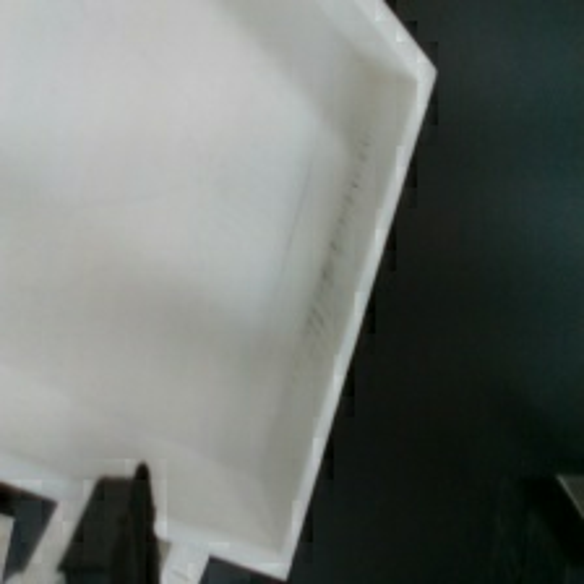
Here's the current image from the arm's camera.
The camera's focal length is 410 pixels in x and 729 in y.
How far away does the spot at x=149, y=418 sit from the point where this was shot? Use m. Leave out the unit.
0.135

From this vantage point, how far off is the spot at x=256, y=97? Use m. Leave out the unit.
0.132

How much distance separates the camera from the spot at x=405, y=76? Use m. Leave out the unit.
0.128

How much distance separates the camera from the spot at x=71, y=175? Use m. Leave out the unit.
0.118

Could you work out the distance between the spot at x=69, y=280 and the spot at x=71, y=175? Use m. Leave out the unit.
0.017

